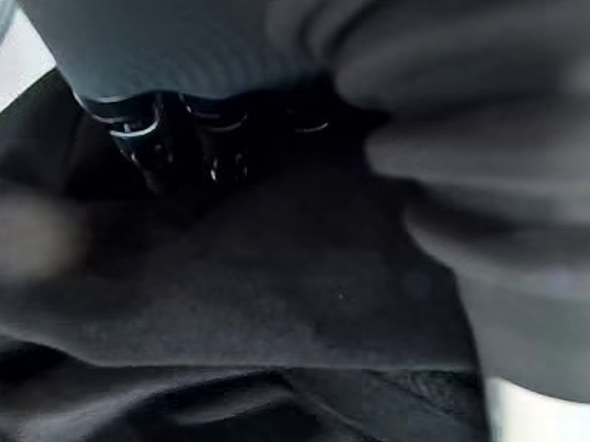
- How far off is the spot at pixel [475, 399] from whoever took this picture in millimetres?
= 96
- How far off is the spot at pixel [195, 13] from whoever took this picture in millimetres?
= 77
- How far off is the spot at pixel [284, 73] from whoever took this picture in millimetres?
= 84
